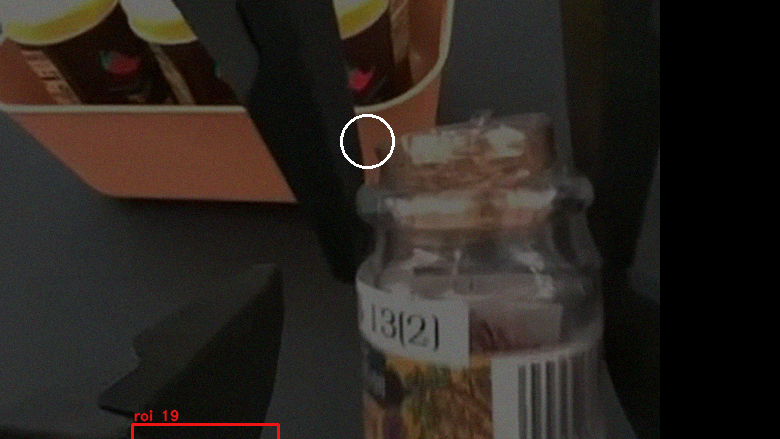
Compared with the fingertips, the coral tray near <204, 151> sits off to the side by 8cm left.
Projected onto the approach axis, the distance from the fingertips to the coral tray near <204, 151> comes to 15cm.
